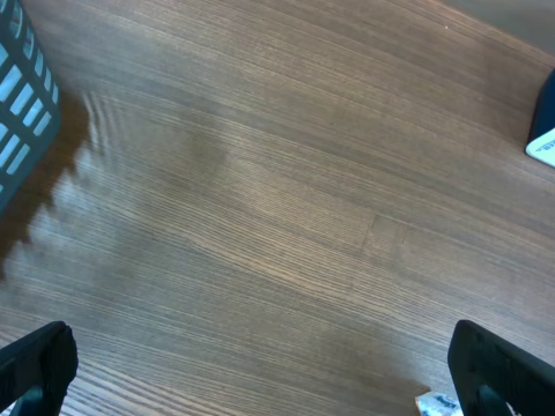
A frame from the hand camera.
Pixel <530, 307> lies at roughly 40 centimetres from the camera.
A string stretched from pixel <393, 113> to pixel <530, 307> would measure 25 centimetres.
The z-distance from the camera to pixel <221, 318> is 34 centimetres.
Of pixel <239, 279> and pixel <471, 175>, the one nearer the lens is pixel <239, 279>.
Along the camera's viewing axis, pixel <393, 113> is 41 centimetres out.
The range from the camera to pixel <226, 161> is 37 centimetres.
